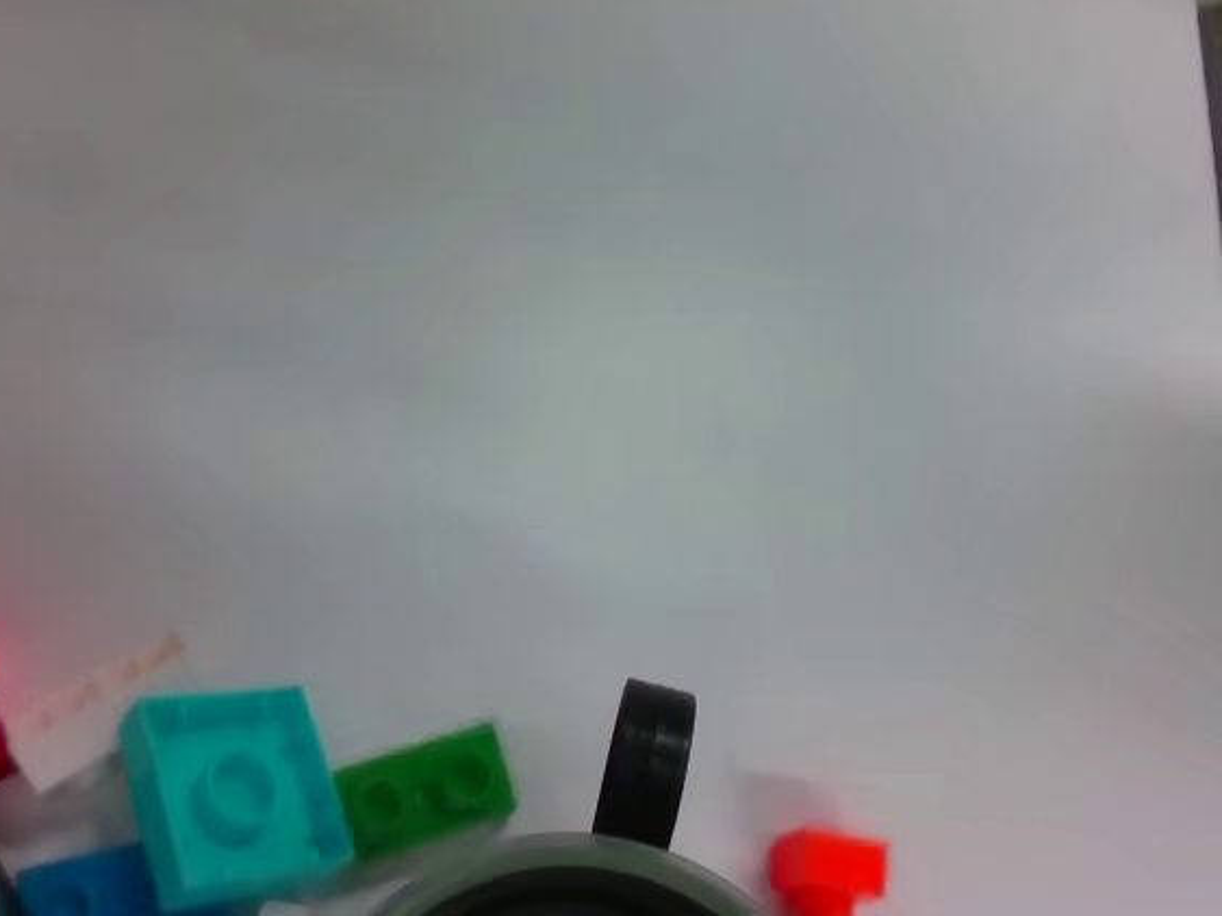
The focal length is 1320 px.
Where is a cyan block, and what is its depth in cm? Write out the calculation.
Pixel: (235, 797)
Opposite edges: (137, 816), (328, 768)
Size in pixels = sqrt((328 - 137)^2 + (816 - 768)^2) = 197 px
Actual size: about 3.2 cm
Distance = focal length * actual size / size in pixels = 1320 * 3.2 / 197 = 21.4 cm
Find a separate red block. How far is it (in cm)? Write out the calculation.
Pixel: (823, 871)
Opposite edges: (769, 871), (886, 871)
Size in pixels = 886 - 769 = 117 px
Actual size: about 2.0 cm
Distance = focal length * actual size / size in pixels = 1320 * 2.0 / 117 = 22.6 cm
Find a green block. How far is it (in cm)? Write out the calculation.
Pixel: (448, 784)
Opposite edges: (347, 817), (506, 765)
Size in pixels = sqrt((506 - 347)^2 + (817 - 765)^2) = 167 px
Actual size: about 2.9 cm
Distance = focal length * actual size / size in pixels = 1320 * 2.9 / 167 = 22.9 cm
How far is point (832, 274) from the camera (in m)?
0.297
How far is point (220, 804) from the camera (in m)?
0.211
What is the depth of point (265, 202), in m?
0.282
